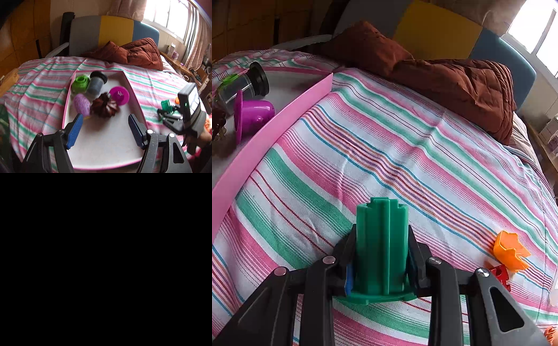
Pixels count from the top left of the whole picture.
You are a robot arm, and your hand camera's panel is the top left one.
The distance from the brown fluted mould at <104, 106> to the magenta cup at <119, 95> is 52 mm.
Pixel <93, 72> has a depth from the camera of 242 mm.
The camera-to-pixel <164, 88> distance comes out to 328 mm.
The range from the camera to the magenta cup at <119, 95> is 207 mm.
